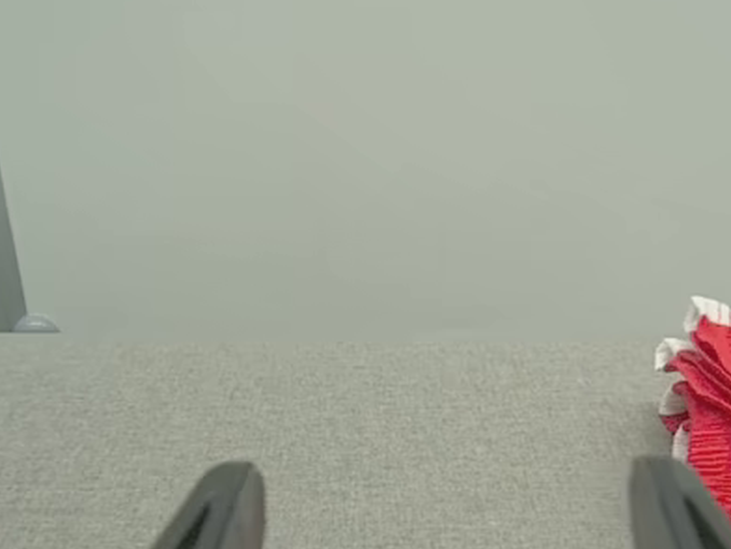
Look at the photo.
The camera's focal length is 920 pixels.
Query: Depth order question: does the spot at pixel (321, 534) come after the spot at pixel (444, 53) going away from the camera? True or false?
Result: false
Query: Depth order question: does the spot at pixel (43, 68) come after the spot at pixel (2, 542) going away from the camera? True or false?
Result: true
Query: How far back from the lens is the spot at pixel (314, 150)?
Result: 79.3 cm
